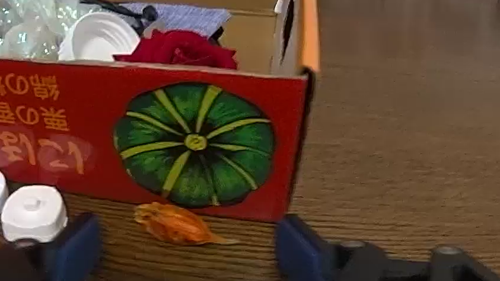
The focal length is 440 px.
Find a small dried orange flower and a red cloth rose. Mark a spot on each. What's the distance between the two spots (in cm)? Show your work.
Small dried orange flower: at (180, 224), depth ≈ 16.6 cm
Red cloth rose: at (180, 49), depth ≈ 18.1 cm
Difference in the image plane ≈ 6.9 cm
Depth difference = 18.1 - 16.6 = 1.5 cm
Distance = sqrt(difference in the image plane^2 + depth difference^2) = sqrt(6.9^2 + 1.5^2) = 7.1 cm
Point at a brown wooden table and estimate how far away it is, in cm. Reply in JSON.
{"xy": [456, 165], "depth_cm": 20.3}
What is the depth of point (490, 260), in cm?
15.1
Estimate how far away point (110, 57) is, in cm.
19.4
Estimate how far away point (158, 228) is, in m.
0.170
